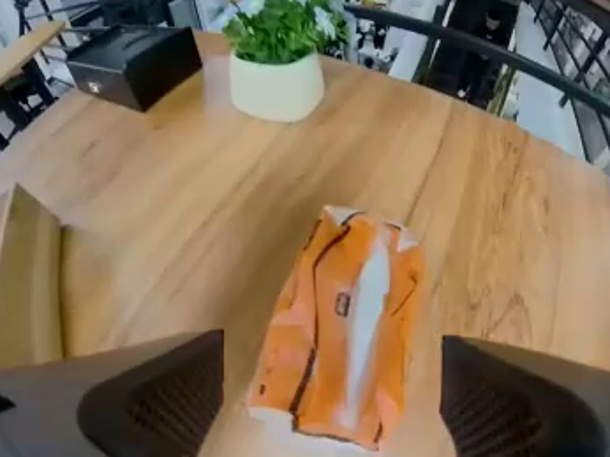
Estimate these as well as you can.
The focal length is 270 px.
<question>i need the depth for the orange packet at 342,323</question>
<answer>14.1 centimetres.</answer>
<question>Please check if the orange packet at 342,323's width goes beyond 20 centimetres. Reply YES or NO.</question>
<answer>NO.</answer>
